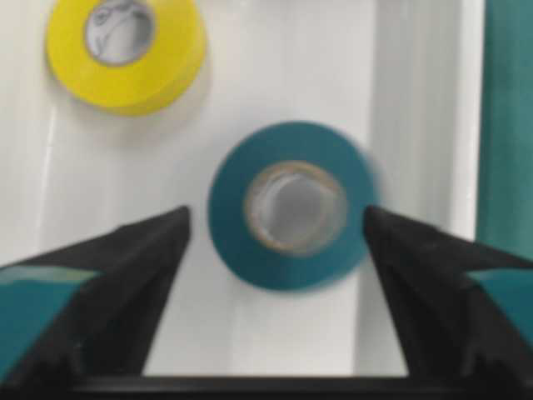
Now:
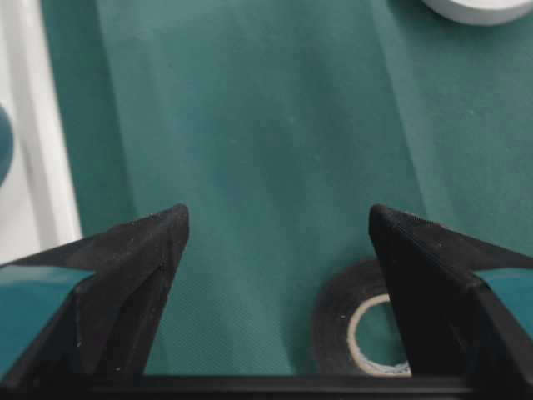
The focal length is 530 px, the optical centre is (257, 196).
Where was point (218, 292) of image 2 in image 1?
out of view
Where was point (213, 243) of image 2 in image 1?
out of view
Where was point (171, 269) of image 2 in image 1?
on the gripper
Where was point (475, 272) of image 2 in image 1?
on the gripper
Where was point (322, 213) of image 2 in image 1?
out of view
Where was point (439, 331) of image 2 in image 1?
on the gripper
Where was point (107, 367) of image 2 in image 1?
on the gripper
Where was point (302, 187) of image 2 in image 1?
out of view
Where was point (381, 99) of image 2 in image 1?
out of view
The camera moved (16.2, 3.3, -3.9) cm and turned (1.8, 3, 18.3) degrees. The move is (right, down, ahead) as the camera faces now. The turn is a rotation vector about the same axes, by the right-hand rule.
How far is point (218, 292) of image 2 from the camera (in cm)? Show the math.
Match in image 1: out of view, so can't triangulate
Estimated depth ≈ 25.7 cm
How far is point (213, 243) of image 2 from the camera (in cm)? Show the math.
Match in image 1: out of view, so can't triangulate
Estimated depth ≈ 26.0 cm
